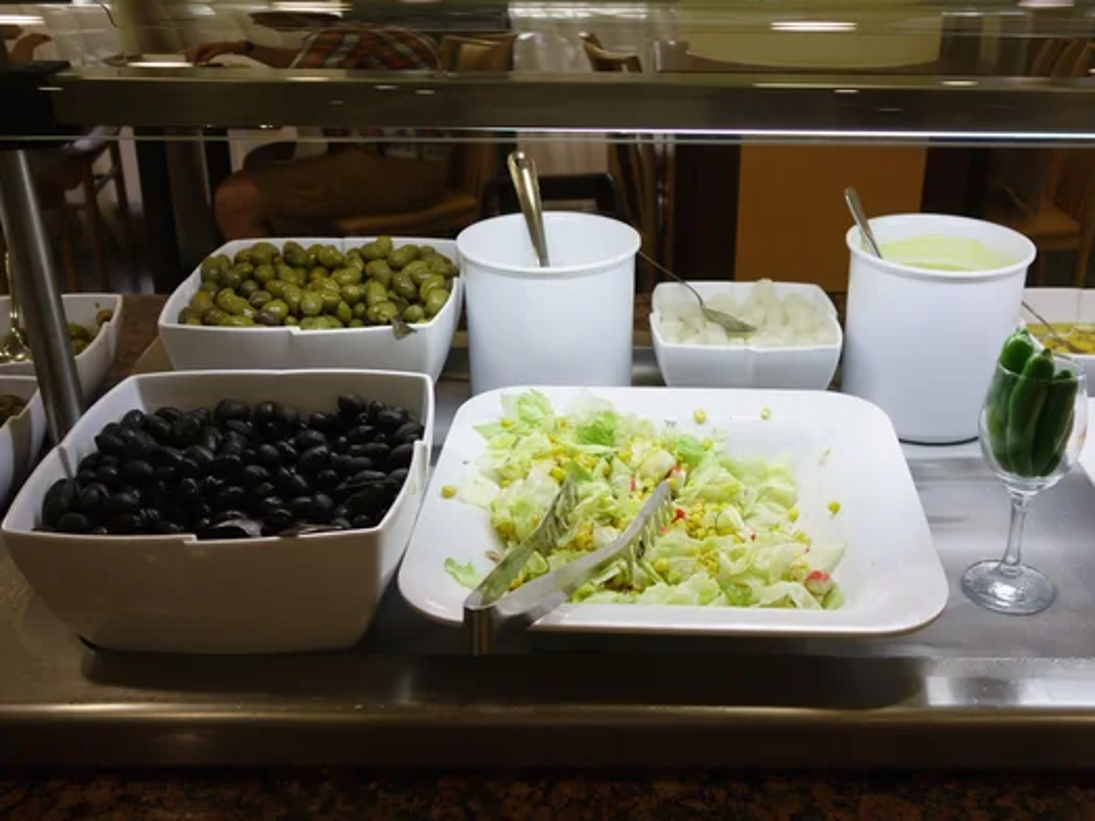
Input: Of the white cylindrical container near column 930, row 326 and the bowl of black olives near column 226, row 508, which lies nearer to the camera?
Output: bowl of black olives
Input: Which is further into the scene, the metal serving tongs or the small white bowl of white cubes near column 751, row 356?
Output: small white bowl of white cubes
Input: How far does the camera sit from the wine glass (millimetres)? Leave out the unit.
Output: 1169
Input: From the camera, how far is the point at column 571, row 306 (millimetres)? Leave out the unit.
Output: 1369
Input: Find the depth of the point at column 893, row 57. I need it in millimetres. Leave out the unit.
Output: 1104
